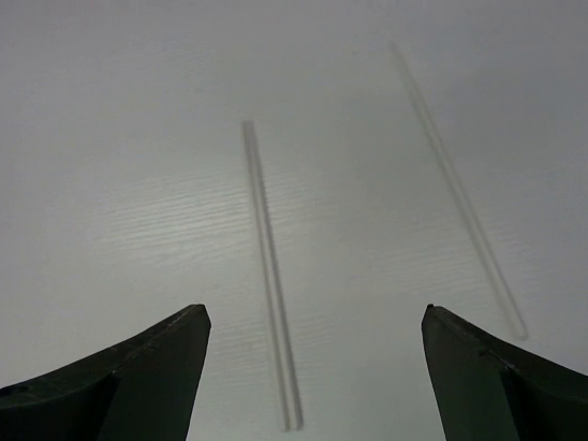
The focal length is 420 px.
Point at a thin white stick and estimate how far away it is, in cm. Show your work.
Location: (501, 290)
Endpoints: (392, 42), (523, 339)
Size in pixels = sqrt((523 - 392)**2 + (339 - 42)**2) = 325 px
Real size ~ 23.5 cm
Distance from the camera = focal length * real size / size in pixels = 420 * 23.5 / 325 = 30.4 cm
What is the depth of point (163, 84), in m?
0.344
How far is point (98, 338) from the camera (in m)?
0.331
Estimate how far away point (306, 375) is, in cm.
30.3
